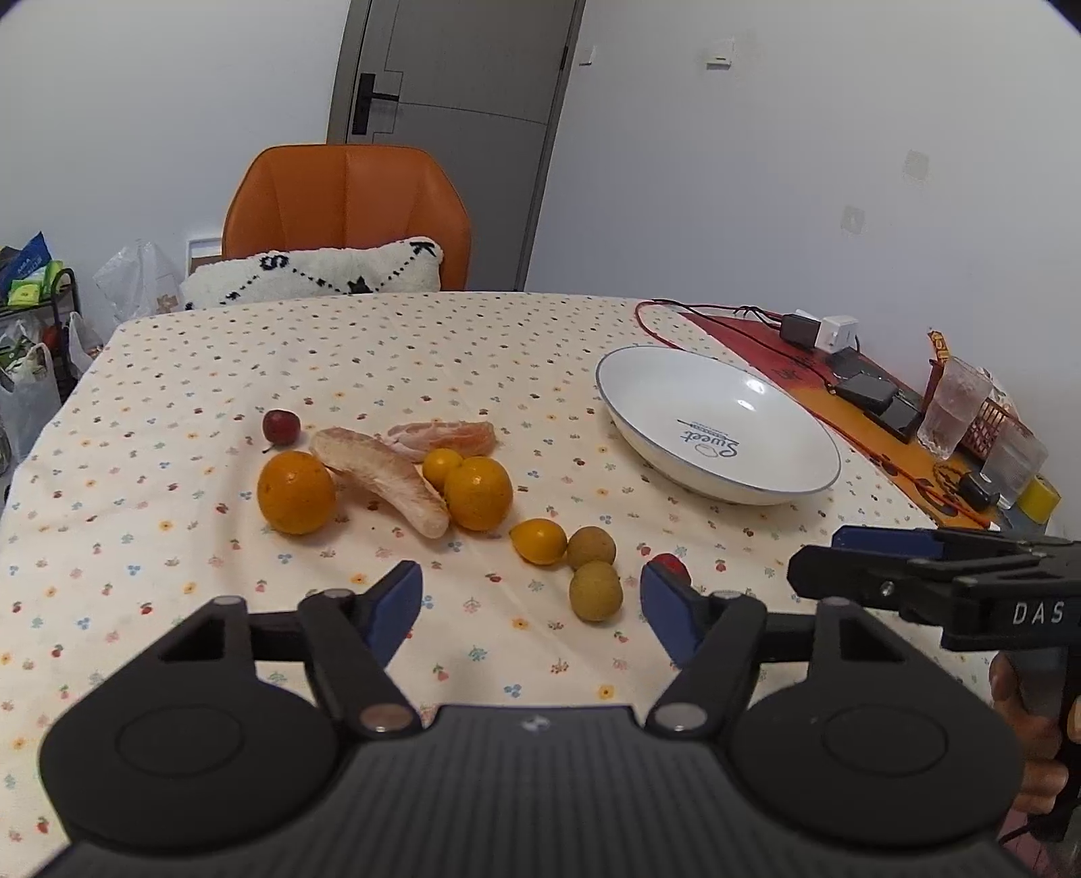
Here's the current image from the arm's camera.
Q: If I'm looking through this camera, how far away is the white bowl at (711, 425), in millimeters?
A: The camera is 419 mm from the white bowl at (711, 425).
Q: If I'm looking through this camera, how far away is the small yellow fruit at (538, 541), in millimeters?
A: The camera is 253 mm from the small yellow fruit at (538, 541).
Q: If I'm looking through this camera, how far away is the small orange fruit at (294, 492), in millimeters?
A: The camera is 225 mm from the small orange fruit at (294, 492).
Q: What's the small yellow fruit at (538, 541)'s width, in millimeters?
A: About 27 mm across.
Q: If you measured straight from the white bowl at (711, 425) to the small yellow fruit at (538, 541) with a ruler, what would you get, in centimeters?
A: 23.5 cm
